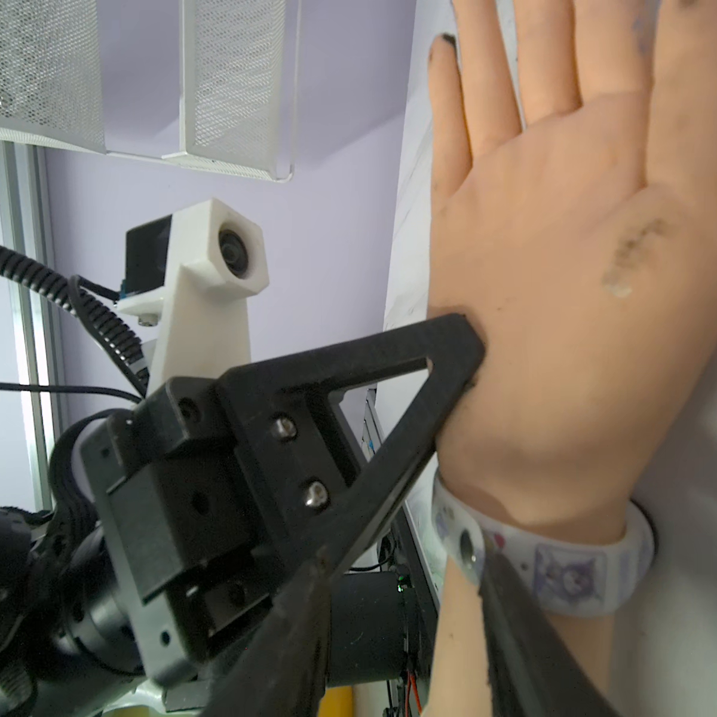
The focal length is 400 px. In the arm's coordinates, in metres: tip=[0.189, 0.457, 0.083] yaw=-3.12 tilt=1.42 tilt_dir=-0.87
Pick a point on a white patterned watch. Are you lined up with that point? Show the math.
White patterned watch: pixel (581, 581)
Where the gripper would land if lowered straight down: (643, 577)
Offset right in the image ≈ 0.015 m, ignoring height (the point only appears left of the landing spot because of the viewpoint)
Offset up in the image ≈ 0.001 m
Image right, in the arm's axes = (cos(yaw), sin(yaw)) = (cos(-3.12), sin(-3.12)) = (-1.000, -0.022)
Image up, in the arm's axes = (-sin(yaw), cos(yaw)) = (0.022, -1.000)
Move = offset right · image right + offset up · image up = 0.015 · (-1.000, -0.022) + 0.001 · (0.022, -1.000) = (-0.015, -0.001) m
Target = tip + move = (0.189, 0.457) + (-0.015, -0.001) = (0.174, 0.456) m
Distance to move = √((-0.015)² + (-0.001)²) = 0.015 m
Lined up (within 0.02 m)? 0.015 < 0.02, so yes
